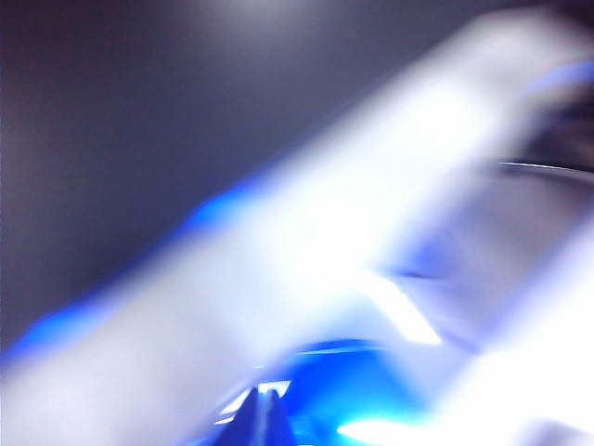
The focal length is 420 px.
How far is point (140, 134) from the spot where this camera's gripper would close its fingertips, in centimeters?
7.7

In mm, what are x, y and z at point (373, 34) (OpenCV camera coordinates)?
(24, -67, 150)

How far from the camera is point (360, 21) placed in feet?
0.491

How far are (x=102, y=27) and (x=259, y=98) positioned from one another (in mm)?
50

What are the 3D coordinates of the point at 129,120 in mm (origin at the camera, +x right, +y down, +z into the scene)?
(-49, -29, 119)

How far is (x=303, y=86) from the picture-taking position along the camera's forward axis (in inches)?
5.37

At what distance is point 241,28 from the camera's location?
0.137 m

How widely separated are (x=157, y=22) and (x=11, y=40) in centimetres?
4.1

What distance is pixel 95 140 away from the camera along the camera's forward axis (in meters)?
0.115

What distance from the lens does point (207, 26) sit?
0.135 meters

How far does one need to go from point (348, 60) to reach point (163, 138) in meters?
0.068

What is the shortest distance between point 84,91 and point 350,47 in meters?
0.085

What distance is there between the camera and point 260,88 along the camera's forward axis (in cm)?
13.2

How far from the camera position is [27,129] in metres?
0.112

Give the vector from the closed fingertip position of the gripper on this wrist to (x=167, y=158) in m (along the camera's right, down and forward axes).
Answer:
(-0.030, -0.057, 0.024)

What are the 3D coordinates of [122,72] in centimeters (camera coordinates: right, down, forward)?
(-5.3, -4.4, 12.3)

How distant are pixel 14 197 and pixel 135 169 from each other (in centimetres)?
2.9

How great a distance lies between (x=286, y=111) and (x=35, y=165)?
0.071 metres

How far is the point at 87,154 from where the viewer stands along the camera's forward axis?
0.372 ft

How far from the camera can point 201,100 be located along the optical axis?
12.6 centimetres
